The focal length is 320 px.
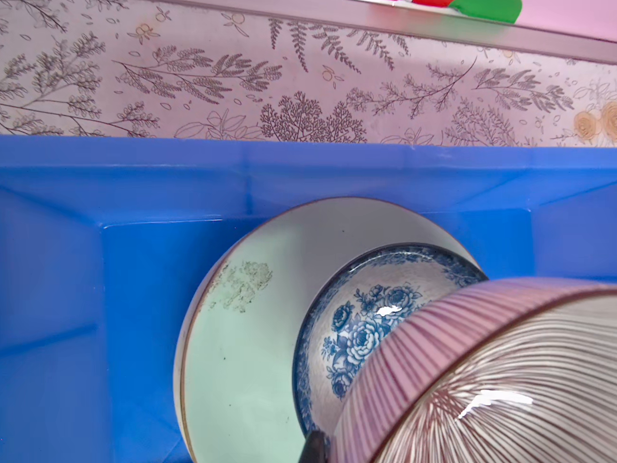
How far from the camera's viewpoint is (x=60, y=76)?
0.231 metres

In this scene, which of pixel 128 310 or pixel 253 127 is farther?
pixel 253 127

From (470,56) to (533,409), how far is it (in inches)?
10.96

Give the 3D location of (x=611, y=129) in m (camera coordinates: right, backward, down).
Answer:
(0.305, -0.305, -0.095)

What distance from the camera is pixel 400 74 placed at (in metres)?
0.272

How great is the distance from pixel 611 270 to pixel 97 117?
36.2cm

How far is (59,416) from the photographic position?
0.156 metres

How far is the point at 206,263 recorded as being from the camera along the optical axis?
0.728ft

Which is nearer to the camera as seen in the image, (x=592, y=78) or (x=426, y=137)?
(x=426, y=137)

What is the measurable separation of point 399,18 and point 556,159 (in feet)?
0.621

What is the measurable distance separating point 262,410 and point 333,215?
119 millimetres

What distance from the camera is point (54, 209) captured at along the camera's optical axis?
0.170 m

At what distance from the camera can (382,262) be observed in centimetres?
16.1

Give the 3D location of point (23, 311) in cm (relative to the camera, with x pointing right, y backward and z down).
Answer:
(-11.8, -14.3, 3.2)

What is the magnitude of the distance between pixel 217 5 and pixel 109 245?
177 mm

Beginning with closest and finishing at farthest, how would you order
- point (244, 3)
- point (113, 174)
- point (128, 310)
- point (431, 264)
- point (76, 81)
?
point (113, 174) → point (431, 264) → point (128, 310) → point (76, 81) → point (244, 3)

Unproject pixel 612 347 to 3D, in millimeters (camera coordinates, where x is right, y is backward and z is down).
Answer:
(102, -95, 36)

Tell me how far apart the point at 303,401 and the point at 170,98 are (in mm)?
207

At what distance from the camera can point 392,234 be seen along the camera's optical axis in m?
0.201

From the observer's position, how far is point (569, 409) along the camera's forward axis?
0.344ft

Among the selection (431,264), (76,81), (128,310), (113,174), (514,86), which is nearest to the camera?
(113,174)

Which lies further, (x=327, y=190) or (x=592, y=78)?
(x=592, y=78)

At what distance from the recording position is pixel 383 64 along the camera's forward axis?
27.1cm
